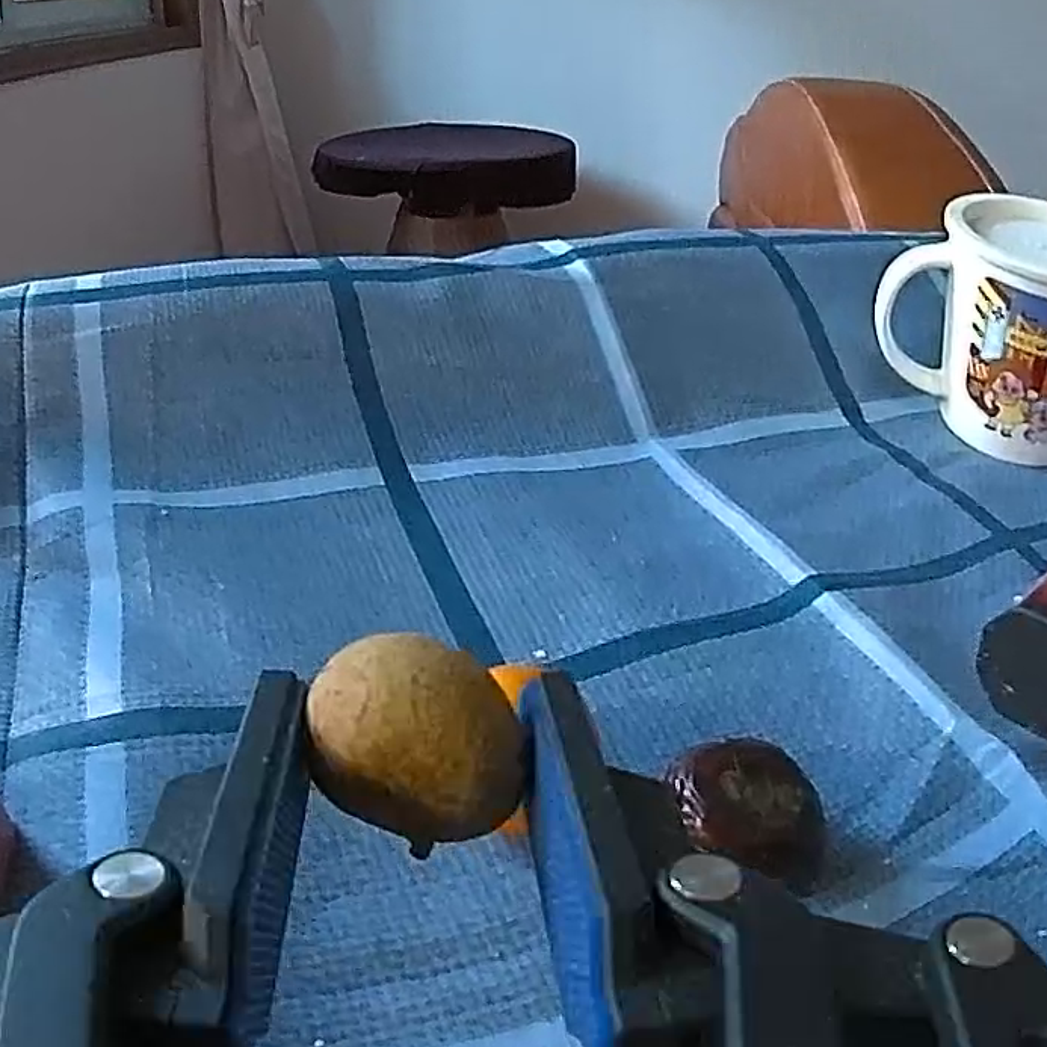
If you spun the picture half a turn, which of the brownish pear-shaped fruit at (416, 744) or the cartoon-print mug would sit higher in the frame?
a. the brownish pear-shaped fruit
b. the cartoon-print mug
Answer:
a. the brownish pear-shaped fruit
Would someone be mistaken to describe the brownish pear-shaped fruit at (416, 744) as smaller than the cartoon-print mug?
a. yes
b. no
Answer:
b. no
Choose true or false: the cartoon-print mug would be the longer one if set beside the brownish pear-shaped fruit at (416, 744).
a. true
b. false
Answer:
a. true
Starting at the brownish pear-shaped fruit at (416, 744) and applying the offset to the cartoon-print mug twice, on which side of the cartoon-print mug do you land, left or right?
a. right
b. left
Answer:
a. right
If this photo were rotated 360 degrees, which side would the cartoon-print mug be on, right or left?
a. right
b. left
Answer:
a. right
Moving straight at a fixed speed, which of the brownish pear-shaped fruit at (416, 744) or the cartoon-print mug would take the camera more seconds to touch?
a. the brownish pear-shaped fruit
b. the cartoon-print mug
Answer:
b. the cartoon-print mug
